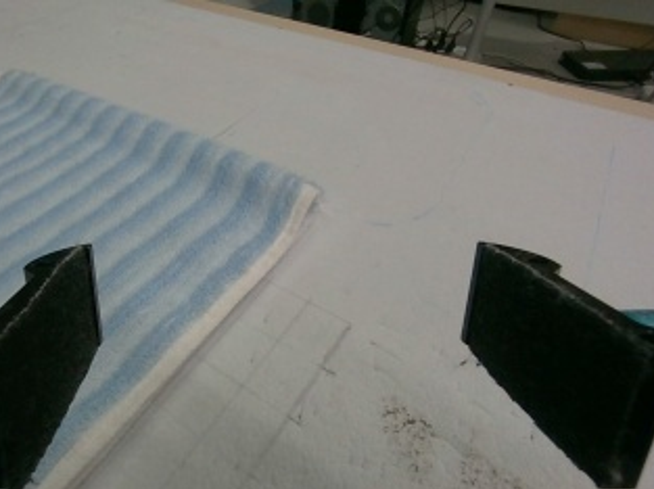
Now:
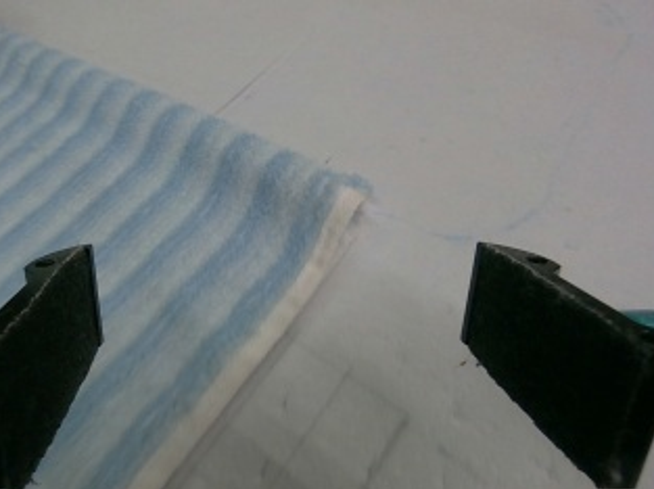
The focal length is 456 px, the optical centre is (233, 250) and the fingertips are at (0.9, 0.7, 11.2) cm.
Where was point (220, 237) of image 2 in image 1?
[218, 217]
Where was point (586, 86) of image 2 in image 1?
[464, 138]
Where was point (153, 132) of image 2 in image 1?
[165, 149]
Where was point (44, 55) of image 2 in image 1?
[73, 94]
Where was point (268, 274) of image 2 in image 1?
[253, 239]
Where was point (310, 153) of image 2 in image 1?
[281, 164]
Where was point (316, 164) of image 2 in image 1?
[286, 169]
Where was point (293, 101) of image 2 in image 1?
[269, 131]
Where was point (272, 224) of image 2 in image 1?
[256, 208]
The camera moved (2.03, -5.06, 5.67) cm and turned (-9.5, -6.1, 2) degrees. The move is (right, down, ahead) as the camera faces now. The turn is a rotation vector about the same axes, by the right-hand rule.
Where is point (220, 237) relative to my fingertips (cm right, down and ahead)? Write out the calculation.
In image 1: (218, 217)
Lens distortion: small
Without the rotation = (218, 217) rotated by (9.5, 6.1, -2) degrees = (264, 139)
Parallax in y = 139 − 237 = -98 px
Pixels from centre = 139 − 250 = -111 px
Depth = (focal length × move down − pixels from centre × move ahead) ÷ parallax = (456 × (-5.06) − (-111) × 5.67) ÷ (-98) = (-2307.36 − (-629.37)) ÷ (-98) = -1677.99 ÷ (-98) = 17.1 cm
Right of the camera = (x − centre x) × depth ÷ focal length = (220 − 233) × 17.1 ÷ 456 = -0.5 cm
Down from the camera = (y − centre y) × depth ÷ focal length = (237 − 250) × 17.1 ÷ 456 = -0.5 cm
Offset = (right, down, depth) − fingertips = (-0.5, -0.5, 17.1) − (0.9, 0.7, 11.2) = (-1.4, -1.2, 5.9) cm
If I closed now, would that point be between the fingertips? no
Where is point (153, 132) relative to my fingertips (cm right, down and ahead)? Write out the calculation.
In image 1: (165, 149)
Lens distortion: small
Without the rotation = (165, 149) rotated by (9.5, 6.1, -2) degrees = (207, 69)
Parallax in y = 69 − 132 = -63 px
Pixels from centre = 69 − 250 = -181 px
Depth = (focal length × move down − pixels from centre × move ahead) ÷ parallax = (456 × (-5.06) − (-181) × 5.67) ÷ (-63) = (-2307.36 − (-1026.27)) ÷ (-63) = -1281.09 ÷ (-63) = 20.3 cm
Right of the camera = (x − centre x) × depth ÷ focal length = (153 − 233) × 20.3 ÷ 456 = -3.6 cm
Down from the camera = (y − centre y) × depth ÷ focal length = (132 − 250) × 20.3 ÷ 456 = -5.3 cm
Offset = (right, down, depth) − fingertips = (-3.6, -5.3, 20.3) − (0.9, 0.7, 11.2) = (-4.5, -6.0, 9.1) cm
If I closed now, would that point be between the fingertips? no
